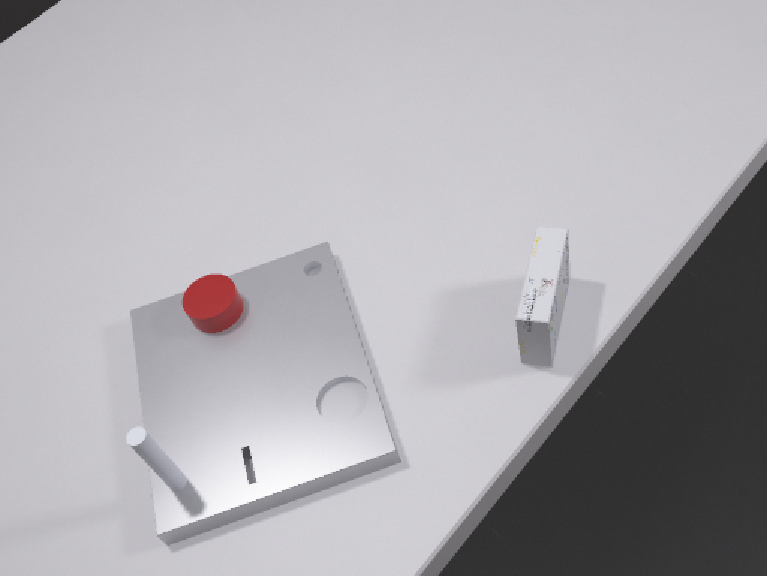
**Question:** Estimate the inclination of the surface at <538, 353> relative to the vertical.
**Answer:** 0 degrees

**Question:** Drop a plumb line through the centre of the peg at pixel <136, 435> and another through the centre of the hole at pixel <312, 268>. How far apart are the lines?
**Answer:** 7.1 inches

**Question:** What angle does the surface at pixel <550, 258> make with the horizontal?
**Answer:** 0 degrees

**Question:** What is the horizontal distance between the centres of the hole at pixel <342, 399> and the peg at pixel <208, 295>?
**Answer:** 5.0 inches

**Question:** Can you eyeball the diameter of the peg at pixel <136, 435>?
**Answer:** 0.5 inches

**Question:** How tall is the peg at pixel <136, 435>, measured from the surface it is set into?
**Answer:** 2.5 inches

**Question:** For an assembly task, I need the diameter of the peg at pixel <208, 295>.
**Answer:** 1.6 inches

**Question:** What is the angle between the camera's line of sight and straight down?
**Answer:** 39 degrees

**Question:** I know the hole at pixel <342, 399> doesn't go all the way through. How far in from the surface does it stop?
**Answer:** 0.2 inches

